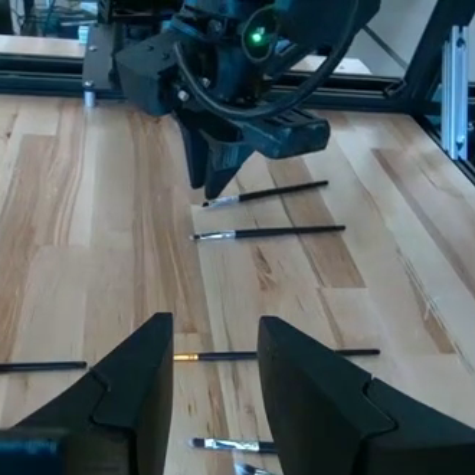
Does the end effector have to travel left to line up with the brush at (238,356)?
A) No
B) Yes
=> A
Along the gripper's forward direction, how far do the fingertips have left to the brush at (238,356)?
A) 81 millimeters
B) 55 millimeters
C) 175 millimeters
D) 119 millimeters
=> C
